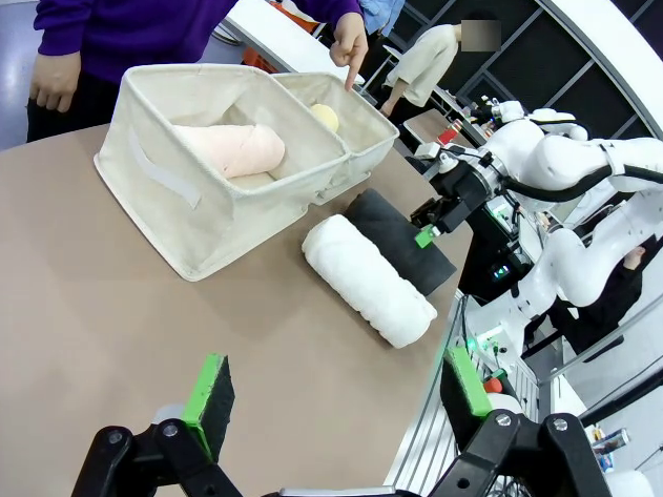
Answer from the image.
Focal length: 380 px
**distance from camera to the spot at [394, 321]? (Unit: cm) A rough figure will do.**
51

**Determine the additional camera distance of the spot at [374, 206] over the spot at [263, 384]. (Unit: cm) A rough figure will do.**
27

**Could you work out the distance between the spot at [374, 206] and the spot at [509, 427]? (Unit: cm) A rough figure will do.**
58

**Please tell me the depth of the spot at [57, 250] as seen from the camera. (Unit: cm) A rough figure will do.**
32

